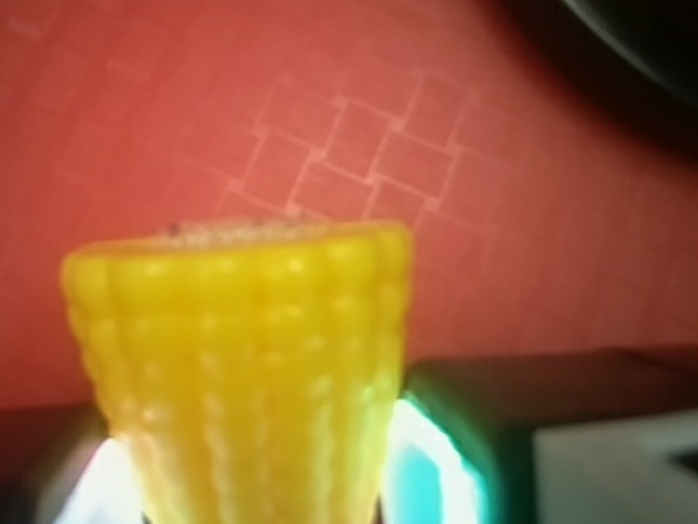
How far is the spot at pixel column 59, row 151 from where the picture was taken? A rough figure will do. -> 0.07 meters.
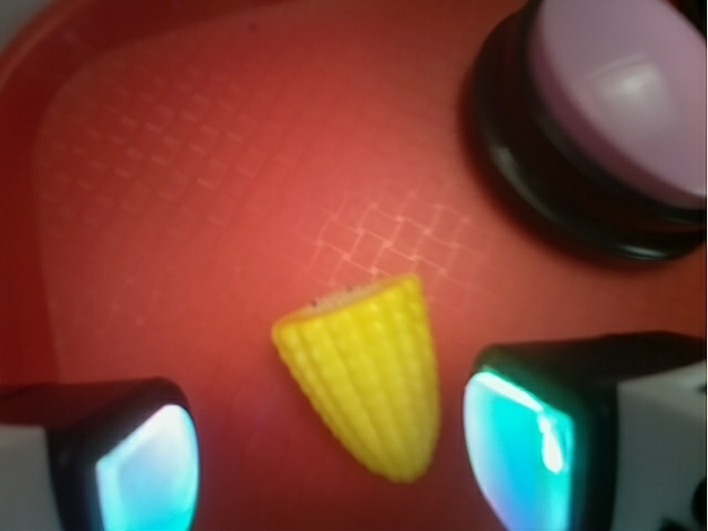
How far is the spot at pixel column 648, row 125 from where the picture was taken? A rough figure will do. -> 0.08 meters.
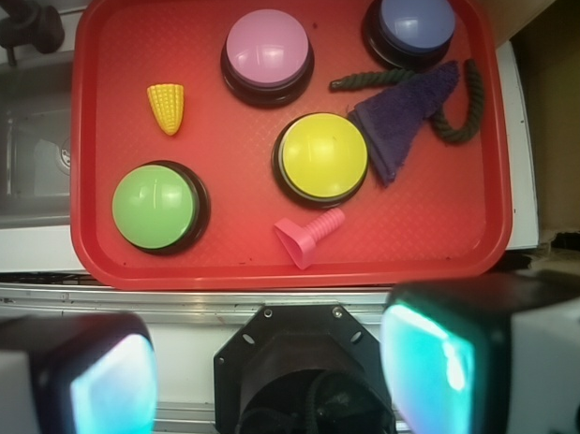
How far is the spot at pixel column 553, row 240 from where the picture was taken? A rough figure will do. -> 0.32 meters.
